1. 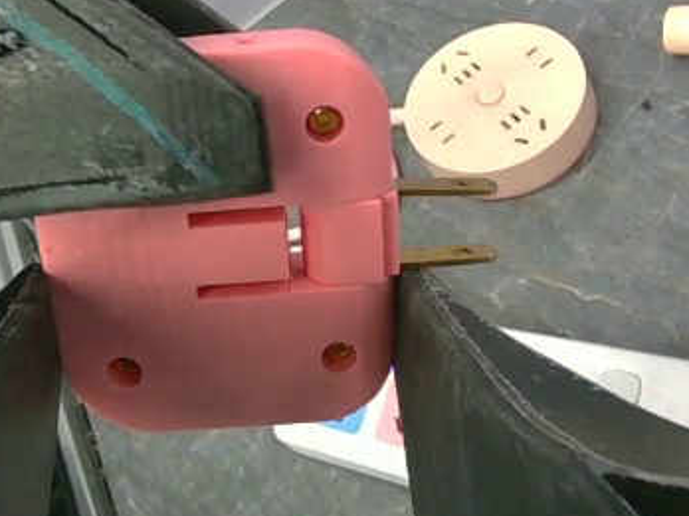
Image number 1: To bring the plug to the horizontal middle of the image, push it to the right.
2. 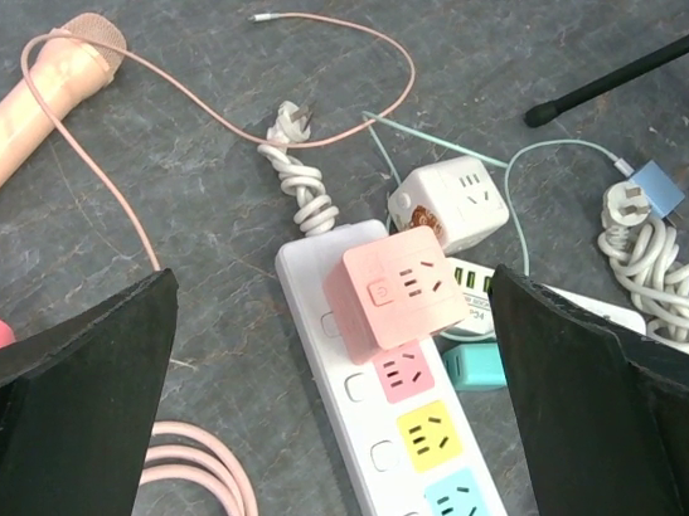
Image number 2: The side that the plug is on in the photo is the right.
